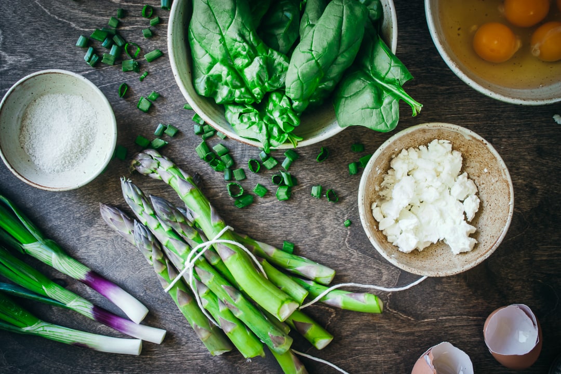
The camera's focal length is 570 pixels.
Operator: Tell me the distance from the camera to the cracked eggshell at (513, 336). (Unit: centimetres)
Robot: Around 42.6 cm
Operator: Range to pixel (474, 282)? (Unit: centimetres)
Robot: Around 44.1 cm
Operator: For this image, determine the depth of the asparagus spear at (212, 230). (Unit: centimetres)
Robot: Around 42.1 cm
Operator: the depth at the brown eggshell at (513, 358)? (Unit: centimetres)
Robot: Around 41.3 cm
